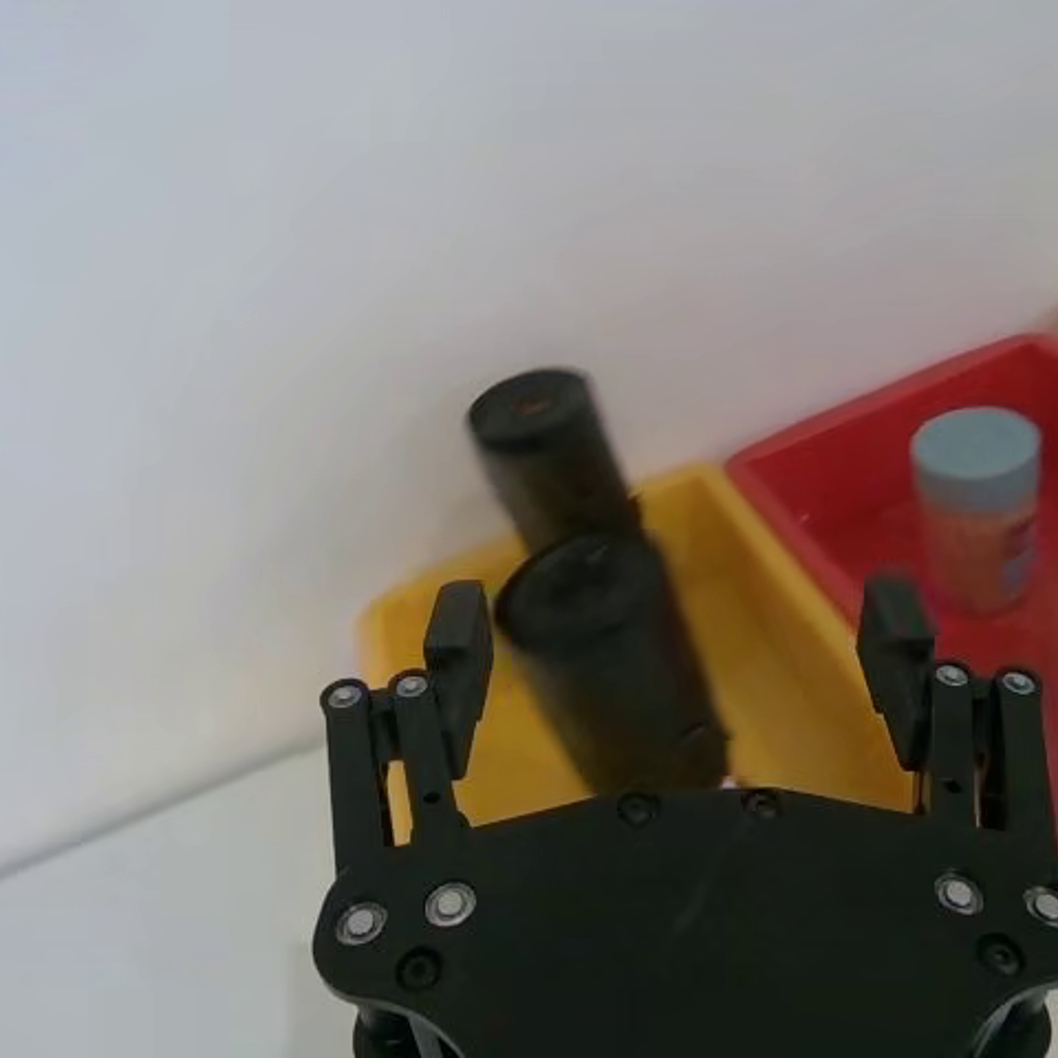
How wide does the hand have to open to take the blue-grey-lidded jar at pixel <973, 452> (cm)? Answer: 4.6 cm.
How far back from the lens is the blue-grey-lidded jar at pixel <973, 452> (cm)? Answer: 36.7 cm.
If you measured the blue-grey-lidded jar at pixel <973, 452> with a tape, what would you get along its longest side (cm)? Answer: 9.4 cm.
